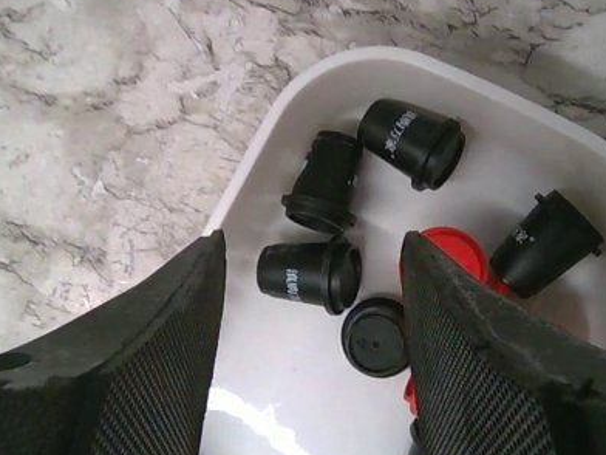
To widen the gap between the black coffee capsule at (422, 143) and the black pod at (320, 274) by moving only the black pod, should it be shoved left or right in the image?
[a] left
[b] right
a
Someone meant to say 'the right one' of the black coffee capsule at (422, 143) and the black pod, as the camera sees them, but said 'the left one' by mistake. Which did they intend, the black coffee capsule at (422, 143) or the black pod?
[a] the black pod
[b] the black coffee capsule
b
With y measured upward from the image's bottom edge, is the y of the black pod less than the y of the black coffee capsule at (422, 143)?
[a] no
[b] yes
b
